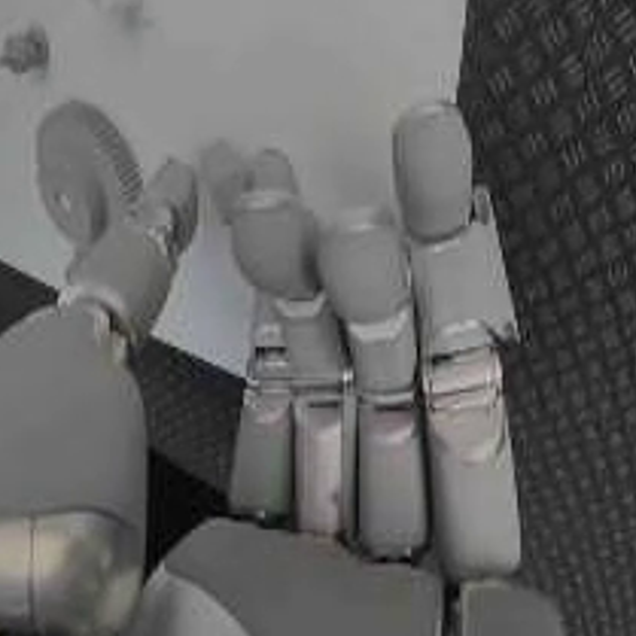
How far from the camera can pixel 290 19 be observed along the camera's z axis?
4.12 inches

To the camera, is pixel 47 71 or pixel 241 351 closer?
pixel 47 71

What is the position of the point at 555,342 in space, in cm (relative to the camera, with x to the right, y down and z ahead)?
(8.0, 0.7, 12.9)

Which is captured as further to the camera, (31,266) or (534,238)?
(31,266)

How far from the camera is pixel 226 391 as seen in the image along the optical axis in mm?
229

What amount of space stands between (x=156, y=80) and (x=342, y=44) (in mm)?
68

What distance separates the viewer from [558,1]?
0.255 ft

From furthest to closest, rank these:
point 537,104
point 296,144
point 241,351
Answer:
point 241,351, point 296,144, point 537,104

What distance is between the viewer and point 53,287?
0.26 metres

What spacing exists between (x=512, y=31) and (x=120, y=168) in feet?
0.46

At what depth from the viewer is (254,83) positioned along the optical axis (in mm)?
119

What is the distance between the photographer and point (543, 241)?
0.11 metres

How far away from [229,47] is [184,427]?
22.2 centimetres

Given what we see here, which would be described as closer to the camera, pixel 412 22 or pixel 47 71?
pixel 412 22

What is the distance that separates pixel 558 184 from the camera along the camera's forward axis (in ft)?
0.34

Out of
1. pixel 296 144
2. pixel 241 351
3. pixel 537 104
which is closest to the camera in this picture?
pixel 537 104

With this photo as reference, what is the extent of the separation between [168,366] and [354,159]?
169mm

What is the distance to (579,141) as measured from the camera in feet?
0.31

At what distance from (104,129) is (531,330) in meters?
0.17

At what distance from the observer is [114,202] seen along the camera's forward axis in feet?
0.50

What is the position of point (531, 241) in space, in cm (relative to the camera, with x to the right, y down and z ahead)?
(6.4, -1.7, 11.5)

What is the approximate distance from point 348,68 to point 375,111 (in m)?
0.01

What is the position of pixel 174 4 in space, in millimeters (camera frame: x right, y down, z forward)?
(-42, -80, 110)
